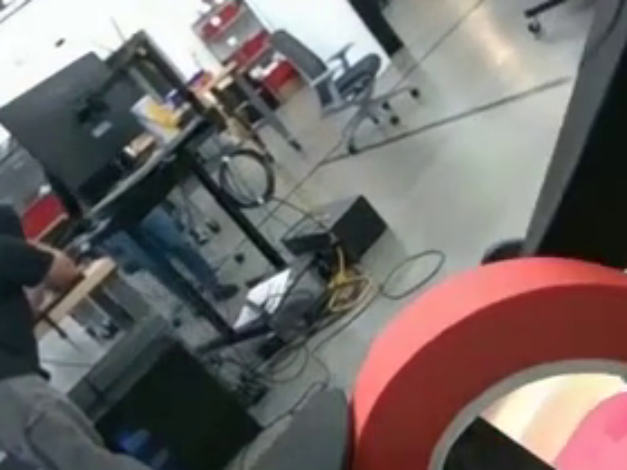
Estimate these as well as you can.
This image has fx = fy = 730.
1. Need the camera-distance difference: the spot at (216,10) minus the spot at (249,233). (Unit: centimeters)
Roughly 123 centimeters
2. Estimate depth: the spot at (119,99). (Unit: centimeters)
Roughly 312 centimeters
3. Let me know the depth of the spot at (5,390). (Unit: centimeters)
Roughly 210 centimeters
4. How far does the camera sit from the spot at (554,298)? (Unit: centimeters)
Roughly 8 centimeters
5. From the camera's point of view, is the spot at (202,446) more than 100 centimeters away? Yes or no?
Yes
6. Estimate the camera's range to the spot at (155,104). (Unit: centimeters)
Roughly 321 centimeters
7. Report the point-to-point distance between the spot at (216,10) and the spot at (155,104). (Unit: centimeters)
Roughly 176 centimeters
